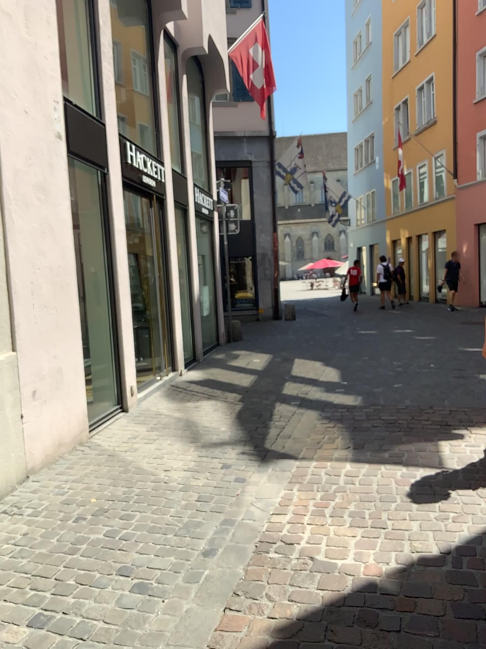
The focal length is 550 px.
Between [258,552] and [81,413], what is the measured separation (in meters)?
2.35

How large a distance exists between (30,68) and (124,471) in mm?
2866

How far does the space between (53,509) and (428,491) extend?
217 centimetres

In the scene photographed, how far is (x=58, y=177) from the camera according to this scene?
4.16 meters

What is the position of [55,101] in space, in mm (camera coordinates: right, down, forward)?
(-1449, -1700, 4195)

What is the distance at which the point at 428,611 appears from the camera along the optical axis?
82.4 inches

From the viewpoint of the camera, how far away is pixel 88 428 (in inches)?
189

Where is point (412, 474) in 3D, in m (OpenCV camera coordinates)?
(1.06, 0.95, 3.43)

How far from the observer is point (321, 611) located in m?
2.14

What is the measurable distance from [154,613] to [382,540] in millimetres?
1133

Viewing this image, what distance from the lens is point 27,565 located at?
102 inches

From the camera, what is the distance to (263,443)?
424 centimetres

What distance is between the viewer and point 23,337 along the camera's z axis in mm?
3633

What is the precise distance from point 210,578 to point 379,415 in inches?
102

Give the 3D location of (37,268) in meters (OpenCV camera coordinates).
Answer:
(-1.45, -0.38, 3.84)

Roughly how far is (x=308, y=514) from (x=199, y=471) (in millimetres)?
1009

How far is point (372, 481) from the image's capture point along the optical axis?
3.36 meters

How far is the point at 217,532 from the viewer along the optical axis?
288 centimetres
